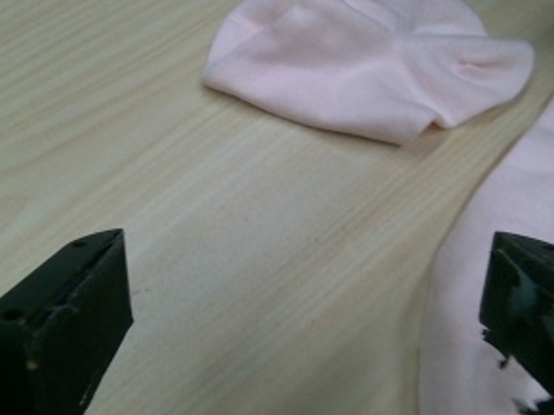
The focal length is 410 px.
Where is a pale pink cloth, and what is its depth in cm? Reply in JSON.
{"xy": [370, 69], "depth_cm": 17.3}
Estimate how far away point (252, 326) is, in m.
0.14
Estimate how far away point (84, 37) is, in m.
0.19
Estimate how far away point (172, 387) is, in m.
0.13
